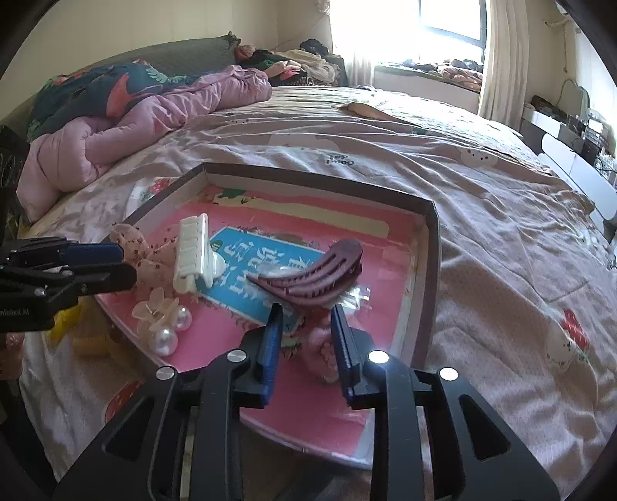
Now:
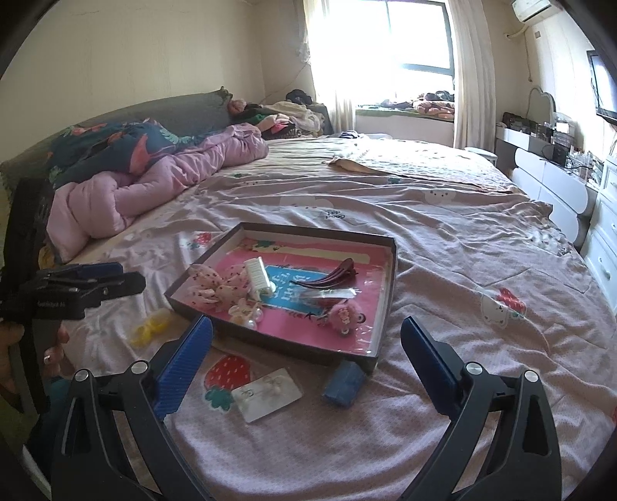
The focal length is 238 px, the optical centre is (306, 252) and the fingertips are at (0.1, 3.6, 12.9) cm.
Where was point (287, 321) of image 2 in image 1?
[230, 336]
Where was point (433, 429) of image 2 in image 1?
out of view
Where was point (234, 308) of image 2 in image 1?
[142, 306]
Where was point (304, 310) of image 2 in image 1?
[261, 317]
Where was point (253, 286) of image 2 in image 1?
[178, 267]
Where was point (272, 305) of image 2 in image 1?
[212, 299]
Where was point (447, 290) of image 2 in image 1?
[508, 304]
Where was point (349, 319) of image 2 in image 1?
[336, 365]
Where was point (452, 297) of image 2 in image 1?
[513, 319]
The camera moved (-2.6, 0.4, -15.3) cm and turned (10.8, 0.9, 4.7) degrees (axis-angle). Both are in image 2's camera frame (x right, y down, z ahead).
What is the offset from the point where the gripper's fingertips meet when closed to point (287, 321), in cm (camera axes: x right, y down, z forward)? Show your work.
Same point in image 1: (230, 336)
Lens distortion: small
With the camera's turn undone = (230, 336) rotated by (-10.8, -0.9, -4.7) degrees = (228, 398)
Parallax in y = 398 − 321 = 77 px
Pixels from centre = 398 − 252 = 146 px
Depth = (focal length × move down − pixels from centre × move ahead) ÷ parallax = (238 × 0.4 − 146 × (-15.3)) ÷ 77 = (95.2 − (-2233.8)) ÷ 77 = 2329 ÷ 77 = 30.2 cm
Right of the camera ≈ -2.4 cm
Down from the camera ≈ 9.0 cm
Offset = (right, down, depth) − fingertips = (-2.4, 9.0, 30.2) − (0.1, 3.6, 12.9) = (-2.5, 5.4, 17.3) cm
If I closed now, would that point be between the fingertips? no
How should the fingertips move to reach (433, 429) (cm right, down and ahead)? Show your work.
Same point in image 1: out of view, so can't triangulate
Depth by eye ≈ 14.7 cm
Right of the camera ≈ 11.6 cm
Down from the camera ≈ 16.0 cm
Offset = (right, down, depth) − fingertips = (11.6, 16.0, 14.7) − (0.1, 3.6, 12.9) = (11.5, 12.4, 1.8) cm
If I closed now, would that point be between the fingertips? no
